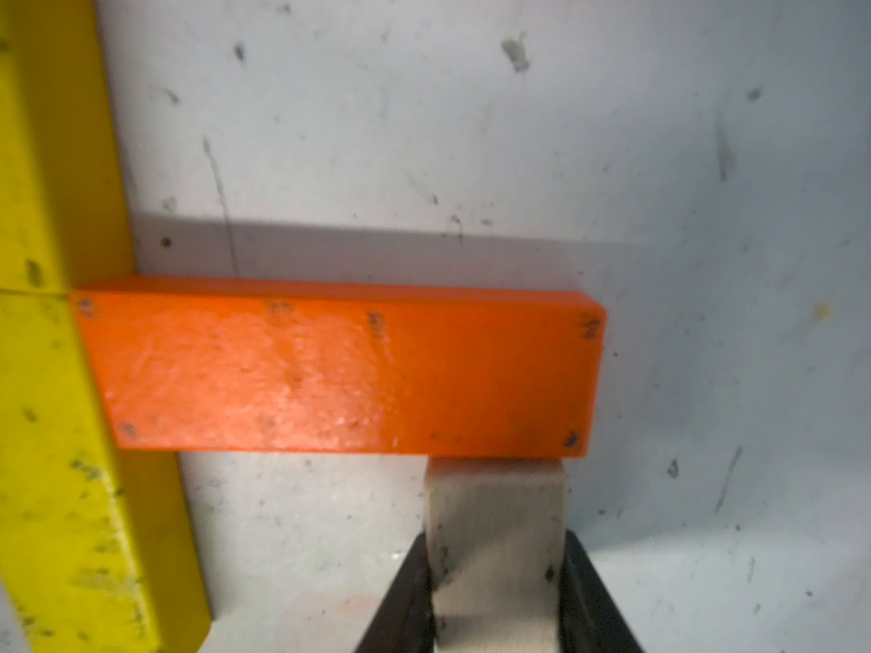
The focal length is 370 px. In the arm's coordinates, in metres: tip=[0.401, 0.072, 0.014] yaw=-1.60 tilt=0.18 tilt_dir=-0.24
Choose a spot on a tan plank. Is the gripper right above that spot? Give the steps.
Tan plank: at (496, 510)
Spot straight below the gripper: (487, 547)
Error right in the picture ≈ 0.000 m
Error up in the picture ≈ 0.024 m
Picture right, in the arm's axes = (cos(yaw), sin(yaw)) = (cos(-1.60), sin(-1.60)) = (-0.029, -1.000)
Picture up, in the arm's axes = (-sin(yaw), cos(yaw)) = (1.000, -0.029)
Move = error right × picture right + error up × picture up = 0.000 × (-0.029, -1.000) + 0.024 × (1.000, -0.029) = (0.024, -0.001) m
New position = tip + move = (0.401, 0.072) + (0.024, -0.001) = (0.425, 0.071) m
Distance to move = √(0.024² + (-0.001)²) = 0.024 m
Lined up (within 0.02 m)? 0.024 ≥ 0.02, so no
